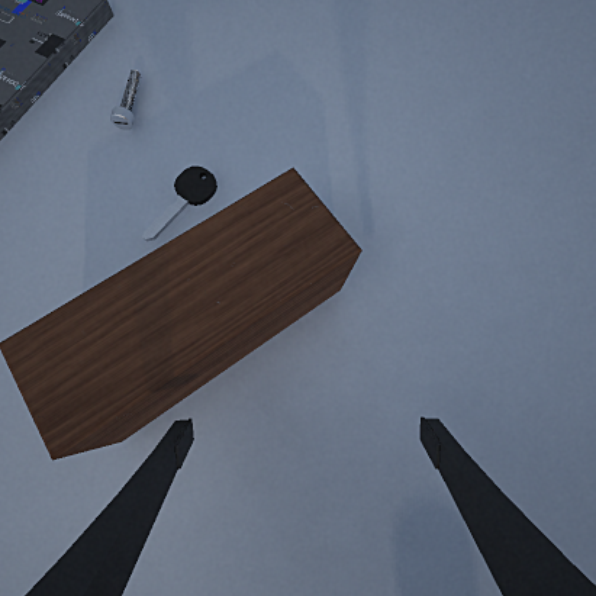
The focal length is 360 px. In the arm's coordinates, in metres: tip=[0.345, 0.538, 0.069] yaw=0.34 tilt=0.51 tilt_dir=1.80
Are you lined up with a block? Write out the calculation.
Block: pixel (179, 316)
Spot straight below the gripper: (298, 420)
Offset right in the image ≈ -0.040 m
Offset up in the image ≈ 0.036 m
Image right, in the arm's axes = (cos(yaw), sin(yaw)) = (cos(0.34), sin(0.34)) = (0.943, 0.333)
Image up, in the arm's axes = (-sin(yaw), cos(yaw)) = (-0.333, 0.943)
Move = offset right · image right + offset up · image up = -0.040 · (0.943, 0.333) + 0.036 · (-0.333, 0.943) = (-0.050, 0.021) m
Target = tip + move = (0.345, 0.538) + (-0.050, 0.021) = (0.295, 0.559) m
Distance to move = √((-0.050)² + 0.021²) = 0.054 m
Lined up (within 0.02 m)? 0.054 ≥ 0.02, so no
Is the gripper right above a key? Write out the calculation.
Key: pixel (187, 195)
Spot straight below the gripper: (298, 420)
Offset right in the image ≈ -0.054 m
Offset up in the image ≈ 0.110 m
Image right, in the arm's axes = (cos(yaw), sin(yaw)) = (cos(0.34), sin(0.34)) = (0.943, 0.333)
Image up, in the arm's axes = (-sin(yaw), cos(yaw)) = (-0.333, 0.943)
Move = offset right · image right + offset up · image up = -0.054 · (0.943, 0.333) + 0.110 · (-0.333, 0.943) = (-0.088, 0.086) m
Target = tip + move = (0.345, 0.538) + (-0.088, 0.086) = (0.257, 0.624) m
Distance to move = √((-0.088)² + 0.086²) = 0.123 m
Lined up (within 0.02 m)? 0.123 ≥ 0.02, so no
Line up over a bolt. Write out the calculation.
Bolt: pixel (122, 112)
Spot straight below the gripper: (298, 420)
Offset right in the image ≈ -0.090 m
Offset up in the image ≈ 0.156 m
Image right, in the arm's axes = (cos(yaw), sin(yaw)) = (cos(0.34), sin(0.34)) = (0.943, 0.333)
Image up, in the arm's axes = (-sin(yaw), cos(yaw)) = (-0.333, 0.943)
Move = offset right · image right + offset up · image up = -0.090 · (0.943, 0.333) + 0.156 · (-0.333, 0.943) = (-0.137, 0.117) m
Target = tip + move = (0.345, 0.538) + (-0.137, 0.117) = (0.208, 0.655) m
Distance to move = √((-0.137)² + 0.117²) = 0.180 m
Lined up before the move (within 0.02 m)? 0.180 ≥ 0.02, so no
